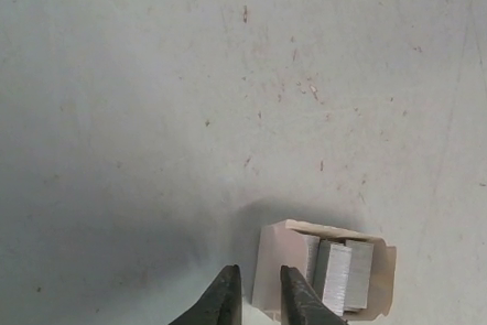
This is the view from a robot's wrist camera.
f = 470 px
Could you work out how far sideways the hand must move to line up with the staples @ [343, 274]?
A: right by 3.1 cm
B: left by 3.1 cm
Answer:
A
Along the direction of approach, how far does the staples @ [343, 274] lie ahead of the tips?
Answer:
1.6 cm
